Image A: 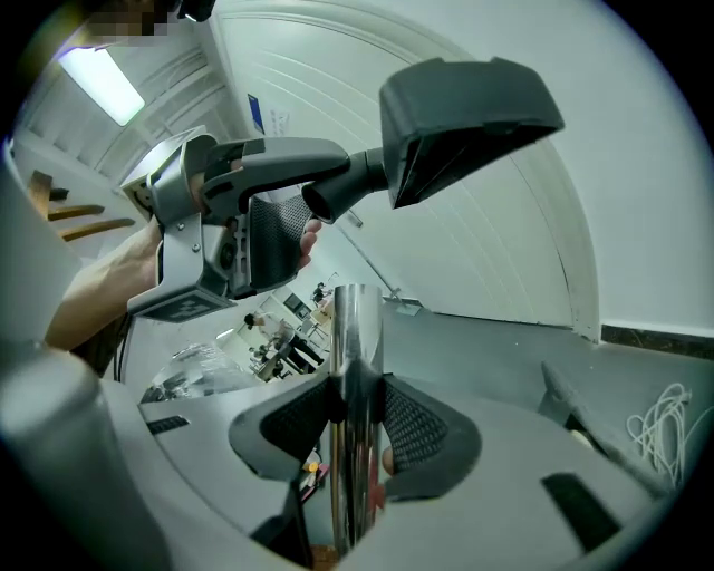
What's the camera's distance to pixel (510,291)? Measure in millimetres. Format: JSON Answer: {"answer_mm": 506}
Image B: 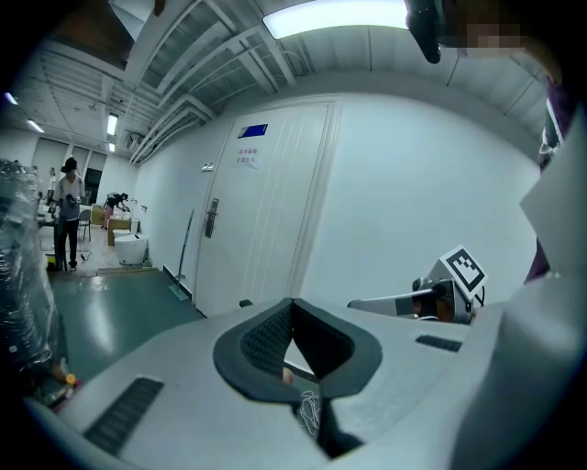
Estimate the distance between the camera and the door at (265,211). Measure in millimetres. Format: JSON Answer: {"answer_mm": 935}
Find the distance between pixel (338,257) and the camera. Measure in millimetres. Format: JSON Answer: {"answer_mm": 753}
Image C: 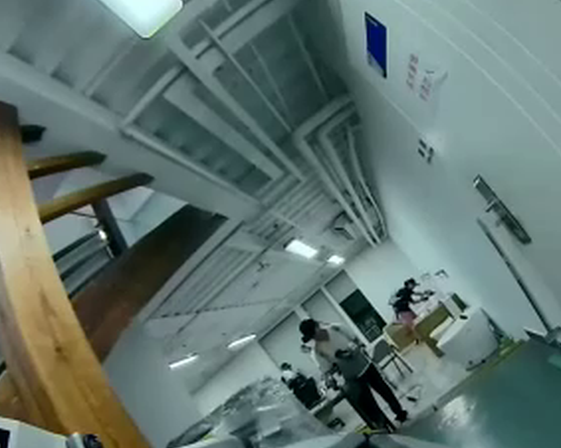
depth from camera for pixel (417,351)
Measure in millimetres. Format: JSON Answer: {"answer_mm": 4070}
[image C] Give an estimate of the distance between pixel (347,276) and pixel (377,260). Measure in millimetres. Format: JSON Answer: {"answer_mm": 566}
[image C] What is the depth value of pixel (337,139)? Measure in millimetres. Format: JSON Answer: {"answer_mm": 2520}
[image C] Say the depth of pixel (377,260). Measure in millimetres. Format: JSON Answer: {"answer_mm": 4659}
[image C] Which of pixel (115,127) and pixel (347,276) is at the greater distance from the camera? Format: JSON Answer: {"answer": "pixel (347,276)"}
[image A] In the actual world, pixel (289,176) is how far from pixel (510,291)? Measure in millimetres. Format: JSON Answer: {"answer_mm": 749}
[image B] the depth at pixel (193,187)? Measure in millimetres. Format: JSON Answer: {"answer_mm": 1345}
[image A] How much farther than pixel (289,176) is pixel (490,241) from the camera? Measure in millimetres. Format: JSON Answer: {"answer_mm": 331}
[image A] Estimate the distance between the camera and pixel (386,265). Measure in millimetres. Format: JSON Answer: {"answer_mm": 1204}
